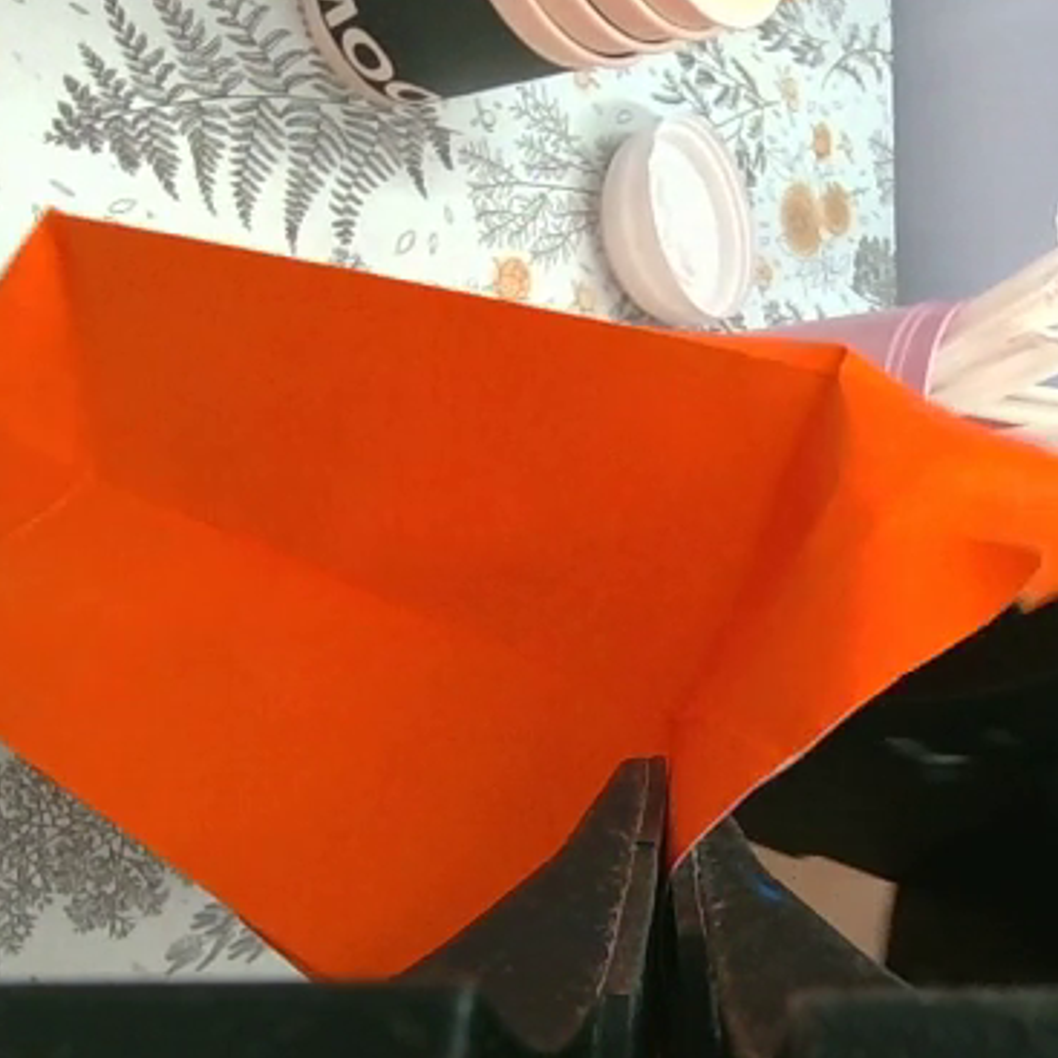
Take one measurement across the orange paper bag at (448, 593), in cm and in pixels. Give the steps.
True size ≈ 11.2 cm
Edges: (232, 902), (634, 329)
Apparent size = sqrt((634 - 232)^2 + (902 - 329)^2) = 700 px
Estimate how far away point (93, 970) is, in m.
0.35
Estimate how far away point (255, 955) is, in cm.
39.8
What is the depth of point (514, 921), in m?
0.09
